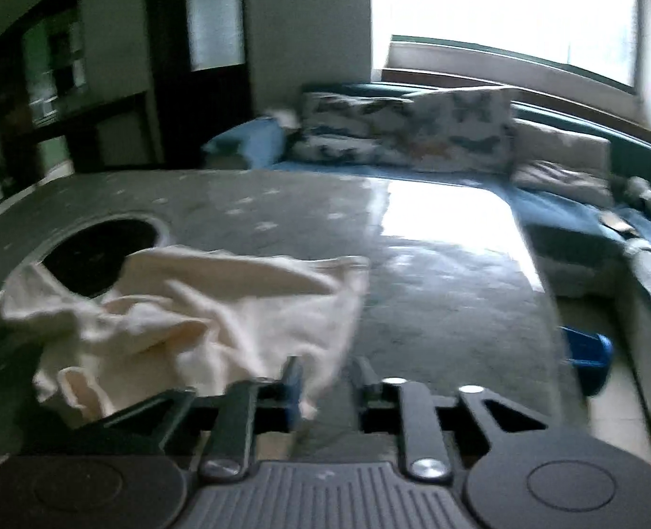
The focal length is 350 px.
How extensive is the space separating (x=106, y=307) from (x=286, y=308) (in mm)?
192

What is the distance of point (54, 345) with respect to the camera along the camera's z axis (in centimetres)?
26.6

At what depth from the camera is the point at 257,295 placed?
1.146ft

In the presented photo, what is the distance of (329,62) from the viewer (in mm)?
1890

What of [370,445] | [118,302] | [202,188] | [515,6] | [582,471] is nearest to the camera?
[582,471]

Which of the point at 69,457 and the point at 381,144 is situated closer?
the point at 69,457

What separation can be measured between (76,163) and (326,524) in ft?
12.972

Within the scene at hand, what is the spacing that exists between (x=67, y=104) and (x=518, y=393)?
326.1 cm

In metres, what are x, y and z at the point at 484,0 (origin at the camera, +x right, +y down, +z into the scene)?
(1.196, -2.018, 1.910)

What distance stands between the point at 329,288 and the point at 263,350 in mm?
109

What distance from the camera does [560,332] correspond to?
30.0 cm

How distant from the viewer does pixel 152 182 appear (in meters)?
0.690

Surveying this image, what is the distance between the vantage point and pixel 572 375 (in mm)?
254

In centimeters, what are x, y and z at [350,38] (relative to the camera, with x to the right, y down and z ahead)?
(14.9, -133.6, 177.7)

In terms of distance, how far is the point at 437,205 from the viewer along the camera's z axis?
0.542 meters

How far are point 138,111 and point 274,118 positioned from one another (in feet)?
4.803

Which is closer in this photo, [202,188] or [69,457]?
[69,457]

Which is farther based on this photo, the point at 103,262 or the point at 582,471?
the point at 103,262

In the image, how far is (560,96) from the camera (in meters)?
1.993

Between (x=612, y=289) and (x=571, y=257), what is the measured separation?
30.1cm

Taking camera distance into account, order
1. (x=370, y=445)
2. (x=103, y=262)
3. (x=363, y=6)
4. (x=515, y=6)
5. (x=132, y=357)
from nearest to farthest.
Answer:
1. (x=370, y=445)
2. (x=132, y=357)
3. (x=103, y=262)
4. (x=363, y=6)
5. (x=515, y=6)

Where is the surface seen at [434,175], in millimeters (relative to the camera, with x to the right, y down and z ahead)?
(520, -426, 1597)

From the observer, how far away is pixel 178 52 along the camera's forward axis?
2.282m
